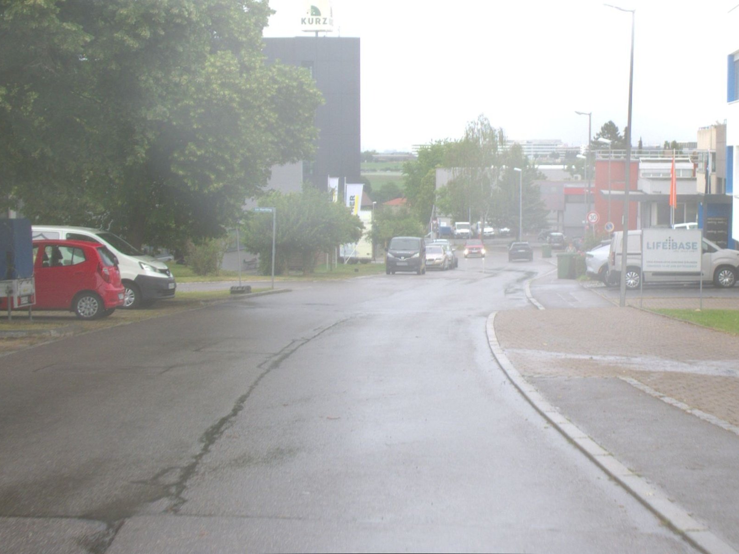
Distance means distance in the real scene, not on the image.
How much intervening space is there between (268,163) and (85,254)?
7.68 metres

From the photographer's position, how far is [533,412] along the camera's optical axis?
1513 centimetres

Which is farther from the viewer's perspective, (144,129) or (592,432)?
(144,129)

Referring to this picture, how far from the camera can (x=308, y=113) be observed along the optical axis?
38.9 meters

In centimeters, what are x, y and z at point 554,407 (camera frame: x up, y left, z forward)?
(-128, -182, 1558)

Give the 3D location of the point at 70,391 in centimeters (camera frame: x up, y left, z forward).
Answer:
(-120, 314, 1668)

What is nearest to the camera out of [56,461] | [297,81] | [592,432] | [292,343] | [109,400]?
[56,461]

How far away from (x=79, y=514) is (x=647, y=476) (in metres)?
3.98

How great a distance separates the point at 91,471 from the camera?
35.1ft

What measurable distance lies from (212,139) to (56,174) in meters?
8.54

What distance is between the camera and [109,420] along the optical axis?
544 inches

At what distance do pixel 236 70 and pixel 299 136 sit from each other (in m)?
4.73

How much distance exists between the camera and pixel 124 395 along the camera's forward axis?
53.9 feet

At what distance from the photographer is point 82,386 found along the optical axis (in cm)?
1706

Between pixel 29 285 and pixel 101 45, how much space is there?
6012mm

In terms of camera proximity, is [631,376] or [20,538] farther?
[631,376]

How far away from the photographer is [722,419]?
45.7ft

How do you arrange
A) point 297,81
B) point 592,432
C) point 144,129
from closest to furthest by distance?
point 592,432, point 144,129, point 297,81

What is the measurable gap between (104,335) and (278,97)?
10.5m

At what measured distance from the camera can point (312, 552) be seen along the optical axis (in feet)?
26.4

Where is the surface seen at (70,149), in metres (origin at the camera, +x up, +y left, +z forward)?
(2.19, 5.16, 27.40)

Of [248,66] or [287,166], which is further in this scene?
[287,166]

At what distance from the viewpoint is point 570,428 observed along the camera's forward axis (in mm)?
13892
